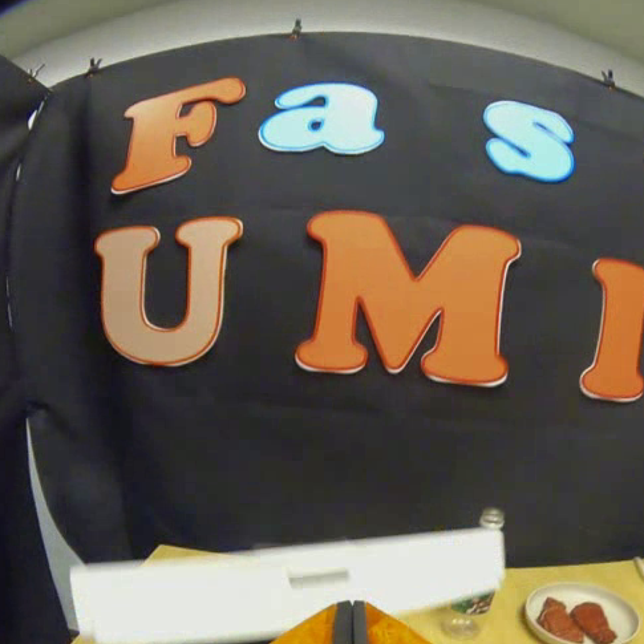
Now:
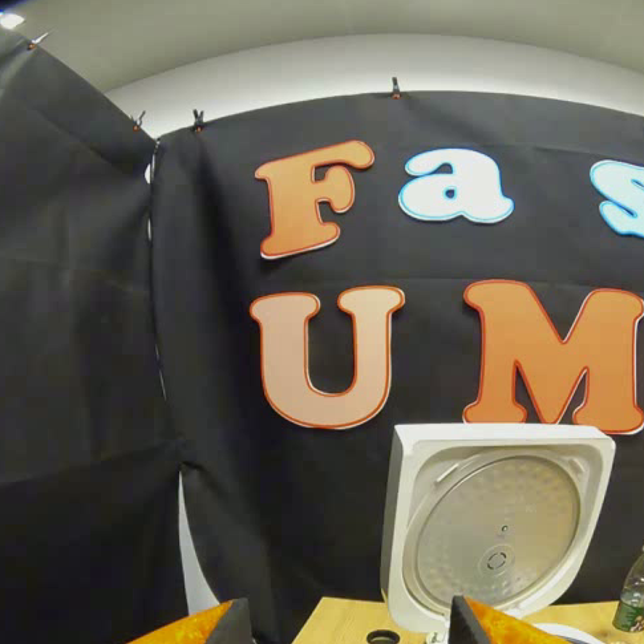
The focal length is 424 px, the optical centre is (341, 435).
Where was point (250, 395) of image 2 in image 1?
[94, 331]
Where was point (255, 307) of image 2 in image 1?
[100, 242]
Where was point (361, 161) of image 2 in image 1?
[231, 96]
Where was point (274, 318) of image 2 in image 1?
[115, 252]
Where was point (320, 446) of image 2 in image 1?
[158, 385]
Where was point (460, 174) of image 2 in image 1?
[332, 107]
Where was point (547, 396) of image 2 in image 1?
[392, 337]
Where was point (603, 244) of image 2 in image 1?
[482, 182]
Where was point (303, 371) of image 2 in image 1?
[139, 305]
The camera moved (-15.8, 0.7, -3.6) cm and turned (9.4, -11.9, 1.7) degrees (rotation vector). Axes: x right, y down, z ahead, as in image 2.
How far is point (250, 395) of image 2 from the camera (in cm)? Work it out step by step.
Match in image 1: (94, 331)
Lens distortion: too large to triangulate
Depth by eye ≈ 94.3 cm
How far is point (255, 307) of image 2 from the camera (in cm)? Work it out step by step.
Match in image 1: (100, 242)
Lens distortion: too large to triangulate
Depth by eye ≈ 87.5 cm
